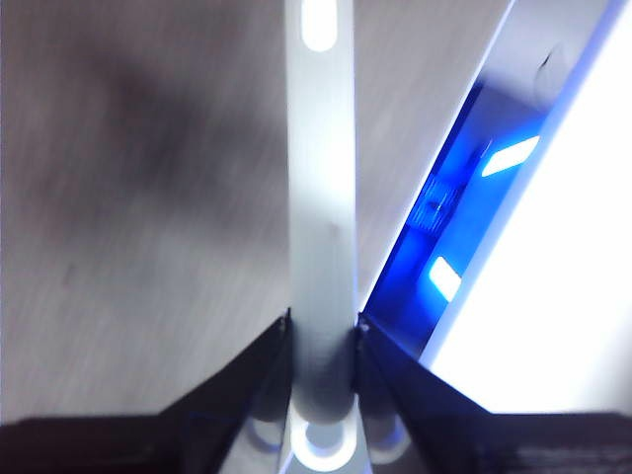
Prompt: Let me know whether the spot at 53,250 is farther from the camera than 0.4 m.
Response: No

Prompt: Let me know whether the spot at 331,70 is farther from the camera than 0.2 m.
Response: No

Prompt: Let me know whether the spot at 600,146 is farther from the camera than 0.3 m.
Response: No

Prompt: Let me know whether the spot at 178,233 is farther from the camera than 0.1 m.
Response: Yes

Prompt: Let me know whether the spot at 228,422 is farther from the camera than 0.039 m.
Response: Yes

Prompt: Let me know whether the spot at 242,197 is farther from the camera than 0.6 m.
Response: No

